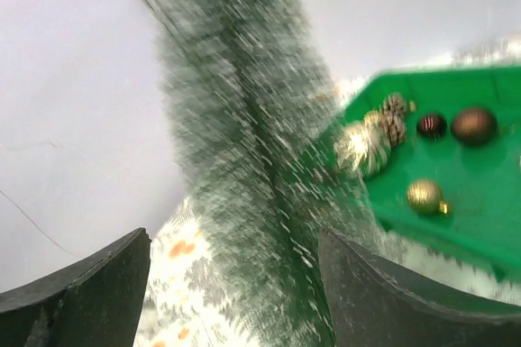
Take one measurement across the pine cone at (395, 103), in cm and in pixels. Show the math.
Physical size ≈ 3.6 cm
Opposite edges: (384, 100), (407, 107)
Size in the image = sqrt((407 - 384)^2 + (107 - 100)^2) = 24 px
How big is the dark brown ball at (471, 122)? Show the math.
Physical size ≈ 4.5 cm
Opposite edges: (461, 112), (489, 140)
Size in the image = sqrt((489 - 461)^2 + (140 - 112)^2) = 40 px
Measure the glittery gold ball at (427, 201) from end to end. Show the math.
Physical size ≈ 3.8 cm
Opposite edges: (427, 179), (427, 214)
Size in the image = 214 - 179 = 35 px
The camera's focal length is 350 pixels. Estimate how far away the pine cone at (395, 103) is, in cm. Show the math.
Distance from the camera = focal length * physical size / size in the image = 350 * 3.6 / 24 = 52.5 cm
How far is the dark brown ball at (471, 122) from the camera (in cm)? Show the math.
Distance from the camera = focal length * physical size / size in the image = 350 * 4.5 / 40 = 39.4 cm
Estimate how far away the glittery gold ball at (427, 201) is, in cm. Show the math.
Distance from the camera = focal length * physical size / size in the image = 350 * 3.8 / 35 = 38.0 cm
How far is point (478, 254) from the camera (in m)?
0.302
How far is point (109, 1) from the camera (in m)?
0.816
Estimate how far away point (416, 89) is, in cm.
52.8
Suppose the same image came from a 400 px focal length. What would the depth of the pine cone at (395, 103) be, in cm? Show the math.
Distance from the camera = focal length * physical size / size in the image = 400 * 3.6 / 24 = 60.0 cm
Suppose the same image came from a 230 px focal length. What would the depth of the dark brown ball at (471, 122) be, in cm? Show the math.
Distance from the camera = focal length * physical size / size in the image = 230 * 4.5 / 40 = 25.9 cm
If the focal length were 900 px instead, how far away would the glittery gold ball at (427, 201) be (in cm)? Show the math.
Distance from the camera = focal length * physical size / size in the image = 900 * 3.8 / 35 = 97.7 cm
